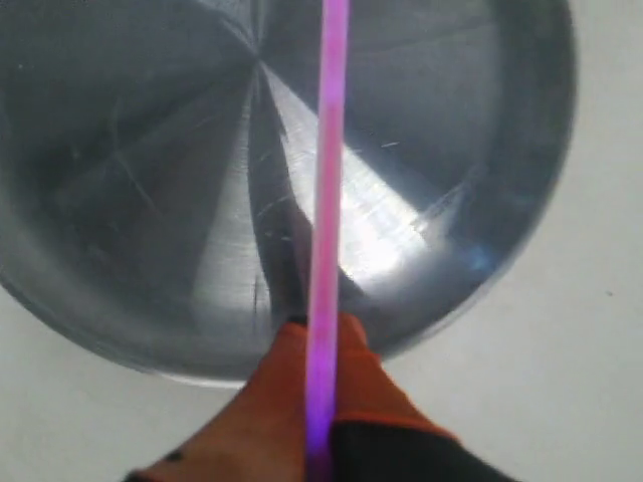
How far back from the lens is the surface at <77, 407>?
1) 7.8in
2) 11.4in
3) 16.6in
1)
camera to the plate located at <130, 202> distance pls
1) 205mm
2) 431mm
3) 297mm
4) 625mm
1)
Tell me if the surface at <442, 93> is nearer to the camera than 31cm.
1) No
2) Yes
2)
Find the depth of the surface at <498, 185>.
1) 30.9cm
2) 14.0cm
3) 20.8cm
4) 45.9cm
3)
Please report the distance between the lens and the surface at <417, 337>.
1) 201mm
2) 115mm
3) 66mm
1)
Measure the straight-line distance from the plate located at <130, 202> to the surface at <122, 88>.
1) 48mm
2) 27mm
1)
